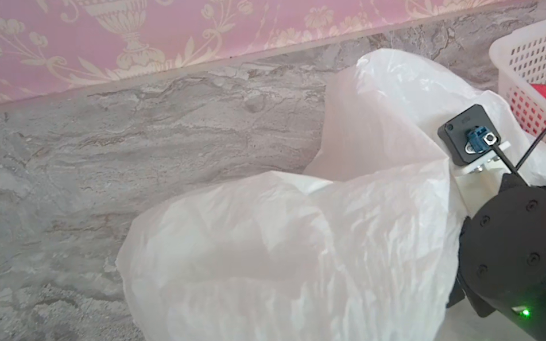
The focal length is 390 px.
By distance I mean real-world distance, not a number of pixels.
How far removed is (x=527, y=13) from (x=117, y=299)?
30.24 inches

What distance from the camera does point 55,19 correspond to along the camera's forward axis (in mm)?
571

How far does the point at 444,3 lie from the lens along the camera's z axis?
2.166 feet

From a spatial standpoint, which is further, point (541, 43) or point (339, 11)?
point (339, 11)

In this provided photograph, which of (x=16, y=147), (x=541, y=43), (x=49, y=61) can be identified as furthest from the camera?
(x=49, y=61)

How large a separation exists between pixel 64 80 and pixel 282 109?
0.320m

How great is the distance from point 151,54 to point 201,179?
233mm

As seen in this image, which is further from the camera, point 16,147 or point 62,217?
point 16,147

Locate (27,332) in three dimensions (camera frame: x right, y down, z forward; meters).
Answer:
(-0.214, 0.137, 0.430)

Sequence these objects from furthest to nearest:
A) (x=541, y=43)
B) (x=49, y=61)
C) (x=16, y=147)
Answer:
1. (x=49, y=61)
2. (x=16, y=147)
3. (x=541, y=43)

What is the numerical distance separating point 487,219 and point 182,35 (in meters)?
0.538

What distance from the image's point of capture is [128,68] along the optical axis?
64.1 centimetres

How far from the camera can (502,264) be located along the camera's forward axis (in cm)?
16.2

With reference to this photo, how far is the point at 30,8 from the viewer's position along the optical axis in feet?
1.834

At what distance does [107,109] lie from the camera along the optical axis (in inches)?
23.35

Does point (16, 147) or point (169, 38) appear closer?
point (16, 147)

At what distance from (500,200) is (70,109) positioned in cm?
57.3

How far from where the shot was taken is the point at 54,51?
604mm

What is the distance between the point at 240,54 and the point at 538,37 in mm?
454

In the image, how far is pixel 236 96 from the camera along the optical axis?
1.902 feet

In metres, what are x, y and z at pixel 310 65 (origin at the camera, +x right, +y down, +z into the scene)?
(0.063, -0.154, 0.604)

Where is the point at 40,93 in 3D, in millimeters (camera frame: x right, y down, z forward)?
(-320, -107, 648)

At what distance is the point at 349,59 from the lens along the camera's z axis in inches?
23.79
